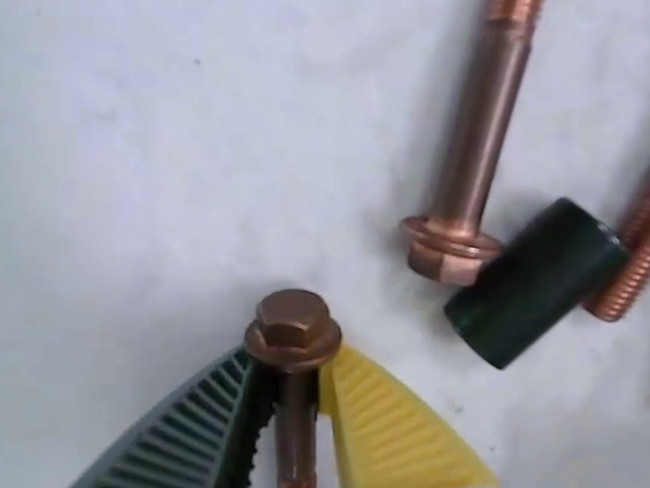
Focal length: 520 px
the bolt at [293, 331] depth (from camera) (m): 0.10
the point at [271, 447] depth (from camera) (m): 0.13
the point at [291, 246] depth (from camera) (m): 0.11
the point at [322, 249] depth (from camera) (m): 0.11
